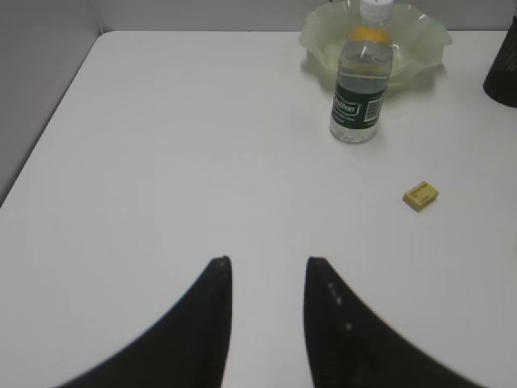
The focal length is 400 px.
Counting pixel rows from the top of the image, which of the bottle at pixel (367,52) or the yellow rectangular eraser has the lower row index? The bottle.
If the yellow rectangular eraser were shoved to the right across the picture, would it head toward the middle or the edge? The edge.
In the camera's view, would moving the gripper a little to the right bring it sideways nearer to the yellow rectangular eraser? Yes.
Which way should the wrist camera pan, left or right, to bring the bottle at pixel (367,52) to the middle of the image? Right.
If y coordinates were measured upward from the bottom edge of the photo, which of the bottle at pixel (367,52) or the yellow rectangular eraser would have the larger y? The bottle.
